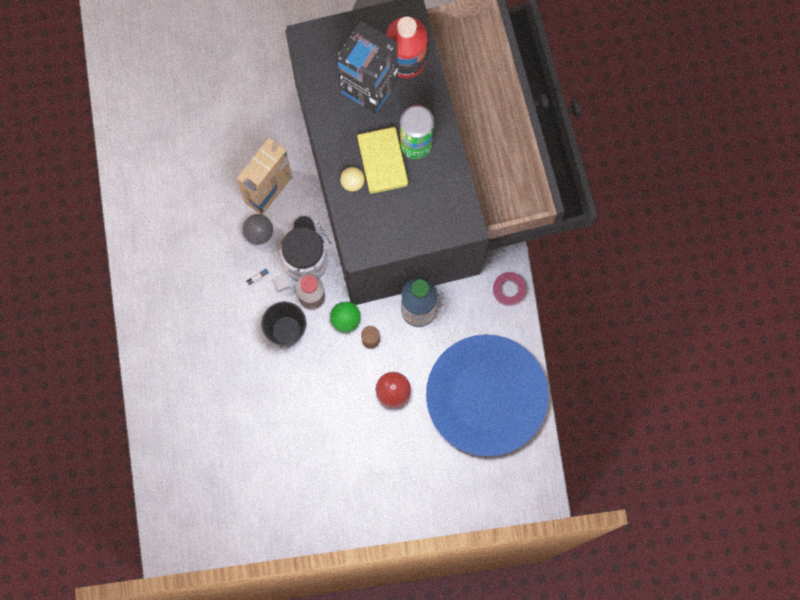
Could a parallel gripper set to 3 cm close around the roll of tape? Reply YES or NO. NO
Could a parallel gripper set to 5 cm close around the sponge located at x=382, y=160? Reply YES or NO. NO
Could a parallel gripper set to 3.8 cm close around the ball located at x=345, y=316? Reply YES or NO. NO
Figure out the length of the sponge located at x=382, y=160. (Unit: cm) Leave out the unit. 10
What depth would a depth sensor at the camera report for the ball located at x=345, y=316? (Unit: cm) Leave out the unit. 294
